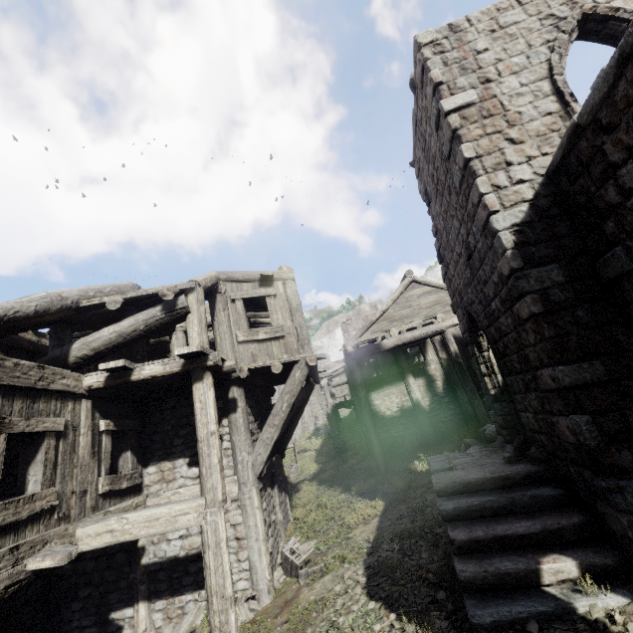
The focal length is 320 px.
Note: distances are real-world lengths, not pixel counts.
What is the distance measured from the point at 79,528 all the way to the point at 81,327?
7774 mm

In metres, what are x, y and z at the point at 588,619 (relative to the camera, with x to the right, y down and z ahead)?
(3.57, 3.97, 4.17)

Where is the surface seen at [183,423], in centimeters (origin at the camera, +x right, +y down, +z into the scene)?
(-346, 280, 832)

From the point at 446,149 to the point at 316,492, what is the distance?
14404 mm

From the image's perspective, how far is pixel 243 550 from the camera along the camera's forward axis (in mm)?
7364

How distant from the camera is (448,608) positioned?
16.8 feet

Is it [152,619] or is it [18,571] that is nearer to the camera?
[18,571]

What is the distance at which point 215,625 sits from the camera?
16.7 feet

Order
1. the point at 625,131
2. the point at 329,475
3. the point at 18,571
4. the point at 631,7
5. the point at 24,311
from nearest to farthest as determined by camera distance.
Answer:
the point at 625,131 < the point at 18,571 < the point at 24,311 < the point at 631,7 < the point at 329,475

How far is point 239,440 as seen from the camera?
8.11m

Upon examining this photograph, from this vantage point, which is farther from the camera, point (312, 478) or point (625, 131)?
point (312, 478)

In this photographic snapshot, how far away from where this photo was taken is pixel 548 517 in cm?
562

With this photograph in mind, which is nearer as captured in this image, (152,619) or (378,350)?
(152,619)

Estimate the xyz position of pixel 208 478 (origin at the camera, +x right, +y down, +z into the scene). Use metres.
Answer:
(-1.98, 2.98, 5.86)

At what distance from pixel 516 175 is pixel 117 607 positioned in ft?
40.3

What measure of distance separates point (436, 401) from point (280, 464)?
8.37 m

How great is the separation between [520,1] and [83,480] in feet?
43.9

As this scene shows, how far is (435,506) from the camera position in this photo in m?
8.92

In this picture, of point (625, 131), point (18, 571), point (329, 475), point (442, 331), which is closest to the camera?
point (625, 131)

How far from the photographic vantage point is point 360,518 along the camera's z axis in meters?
9.47

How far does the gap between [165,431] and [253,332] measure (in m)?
3.39

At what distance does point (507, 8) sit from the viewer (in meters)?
7.01

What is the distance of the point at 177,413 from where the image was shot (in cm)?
842
